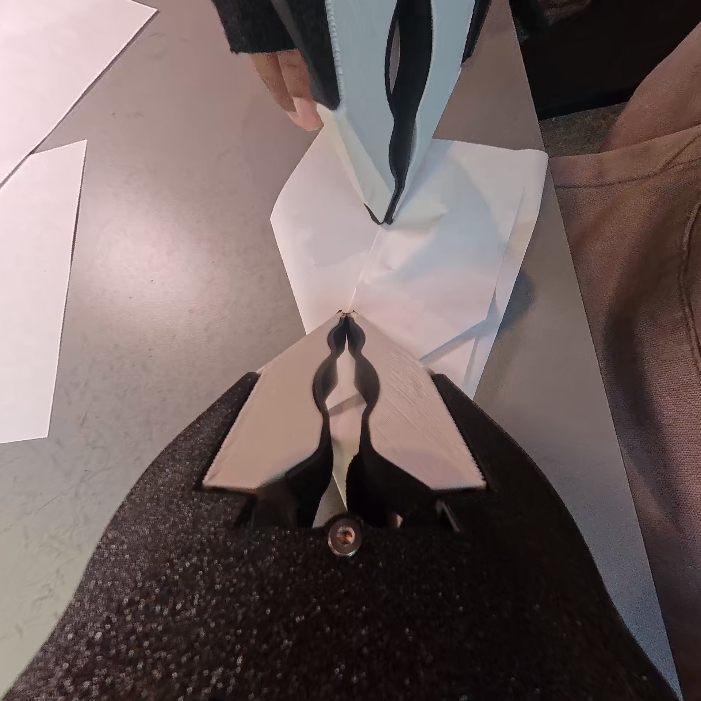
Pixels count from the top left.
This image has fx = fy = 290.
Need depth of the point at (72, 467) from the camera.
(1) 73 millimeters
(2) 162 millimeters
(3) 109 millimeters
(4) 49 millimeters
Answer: (2) 162 millimeters
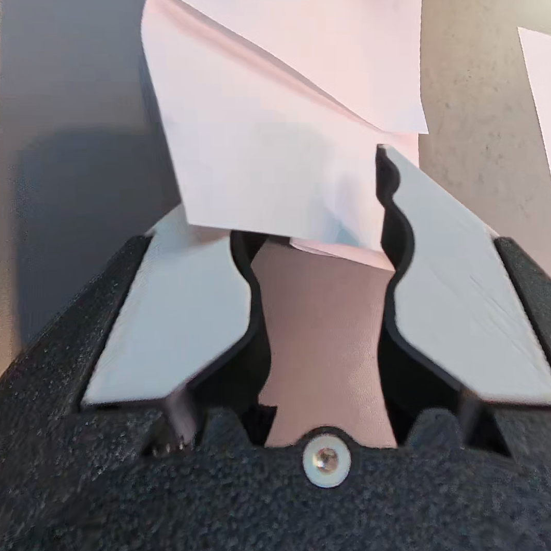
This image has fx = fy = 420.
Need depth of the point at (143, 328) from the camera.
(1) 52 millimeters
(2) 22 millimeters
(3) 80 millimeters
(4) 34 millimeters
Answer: (3) 80 millimeters
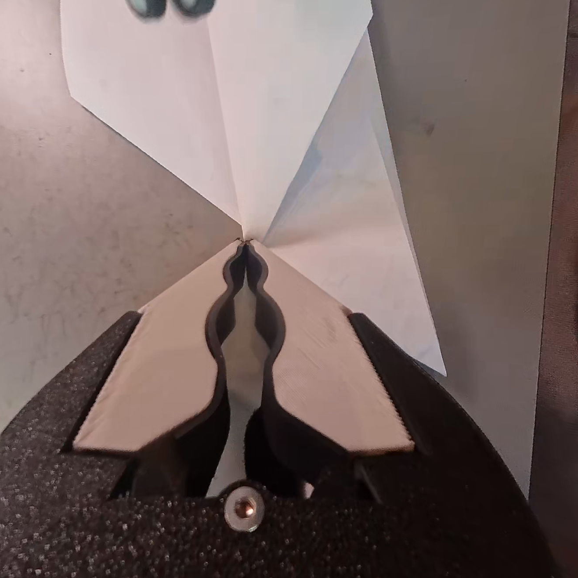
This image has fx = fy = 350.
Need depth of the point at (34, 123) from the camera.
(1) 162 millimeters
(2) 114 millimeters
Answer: (1) 162 millimeters
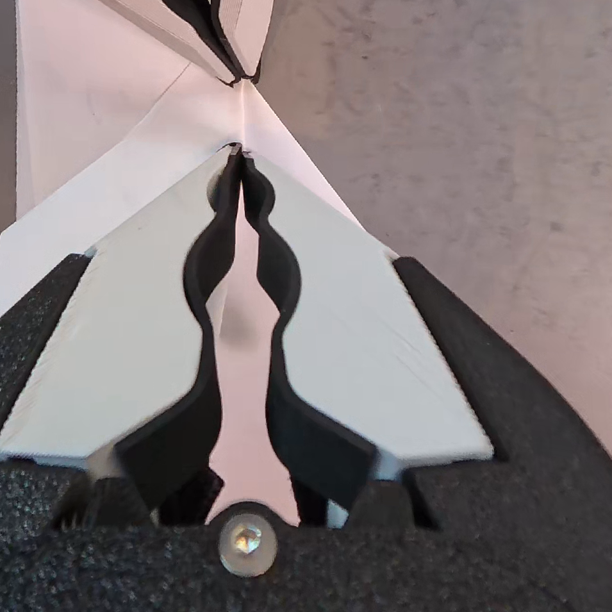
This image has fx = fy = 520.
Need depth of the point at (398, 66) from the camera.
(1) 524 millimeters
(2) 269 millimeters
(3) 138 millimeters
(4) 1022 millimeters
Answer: (3) 138 millimeters
